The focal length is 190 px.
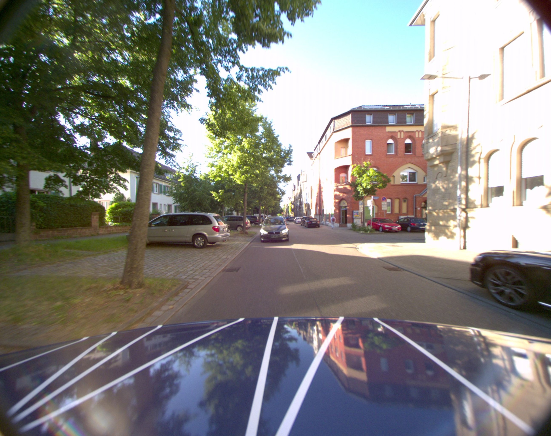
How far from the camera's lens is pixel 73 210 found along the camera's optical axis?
1153 cm

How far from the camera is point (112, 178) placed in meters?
8.58

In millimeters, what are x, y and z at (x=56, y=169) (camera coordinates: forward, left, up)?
(5207, 5920, 1351)

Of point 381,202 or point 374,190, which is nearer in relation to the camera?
point 374,190

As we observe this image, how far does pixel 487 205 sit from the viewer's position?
24.1 feet

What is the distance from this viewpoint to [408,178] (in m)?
25.0

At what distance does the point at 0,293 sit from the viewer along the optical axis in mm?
3843

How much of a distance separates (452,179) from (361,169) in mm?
11413

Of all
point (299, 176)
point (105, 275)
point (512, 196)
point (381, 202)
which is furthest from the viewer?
point (299, 176)

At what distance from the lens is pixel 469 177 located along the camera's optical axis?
7.82 metres

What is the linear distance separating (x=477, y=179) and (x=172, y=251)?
43.1 feet

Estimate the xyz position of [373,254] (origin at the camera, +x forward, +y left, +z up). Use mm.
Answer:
(8736, -4391, -1549)

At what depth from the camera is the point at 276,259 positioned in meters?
7.93

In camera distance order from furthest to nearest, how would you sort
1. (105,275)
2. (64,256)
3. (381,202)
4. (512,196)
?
(381,202), (64,256), (512,196), (105,275)

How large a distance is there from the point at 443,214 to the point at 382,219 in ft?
39.7

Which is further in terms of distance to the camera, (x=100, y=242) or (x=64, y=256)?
(x=100, y=242)

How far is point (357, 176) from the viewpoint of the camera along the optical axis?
2020 centimetres

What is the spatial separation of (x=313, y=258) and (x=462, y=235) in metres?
6.34

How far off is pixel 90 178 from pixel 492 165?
53.9 feet

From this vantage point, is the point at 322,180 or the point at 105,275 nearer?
the point at 105,275

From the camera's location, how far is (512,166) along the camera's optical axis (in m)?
6.44

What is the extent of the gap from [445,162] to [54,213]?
2011 cm

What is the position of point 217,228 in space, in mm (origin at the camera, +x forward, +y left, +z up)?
(9304, 2863, -419)
